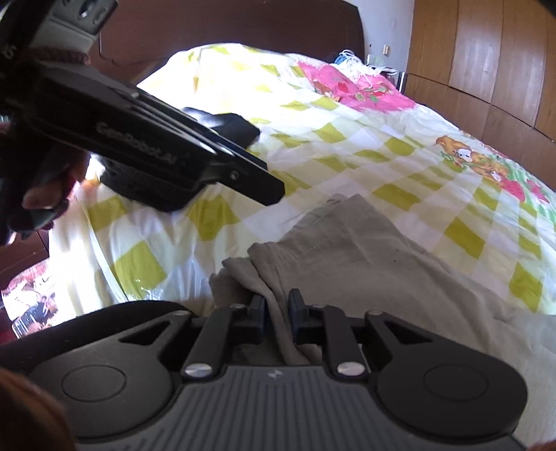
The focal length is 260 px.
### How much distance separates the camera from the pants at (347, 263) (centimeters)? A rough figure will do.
Maybe 18 centimeters.

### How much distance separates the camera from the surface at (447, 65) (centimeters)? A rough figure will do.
Maybe 150 centimeters.

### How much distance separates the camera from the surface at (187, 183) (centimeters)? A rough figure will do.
Maybe 10 centimeters.

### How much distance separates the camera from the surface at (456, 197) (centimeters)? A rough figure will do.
Maybe 35 centimeters.

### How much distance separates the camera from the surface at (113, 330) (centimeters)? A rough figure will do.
Maybe 13 centimeters.

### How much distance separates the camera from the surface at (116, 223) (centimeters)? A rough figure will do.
Maybe 27 centimeters.

